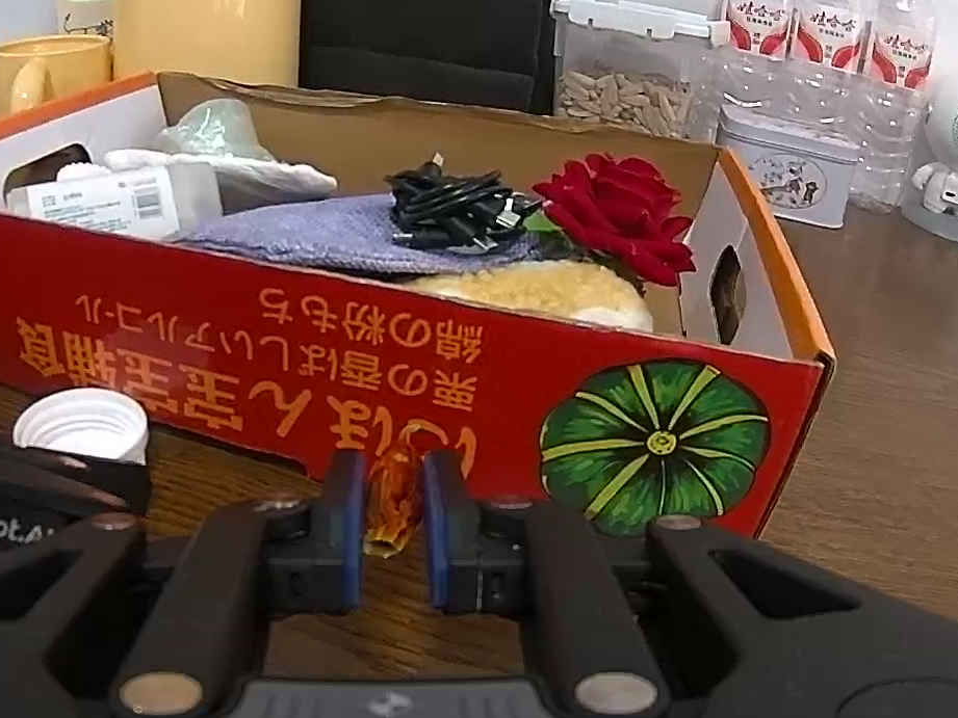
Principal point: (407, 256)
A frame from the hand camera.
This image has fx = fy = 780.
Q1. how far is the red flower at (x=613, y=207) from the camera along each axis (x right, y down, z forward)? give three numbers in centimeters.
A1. [7.0, -2.5, 24.1]

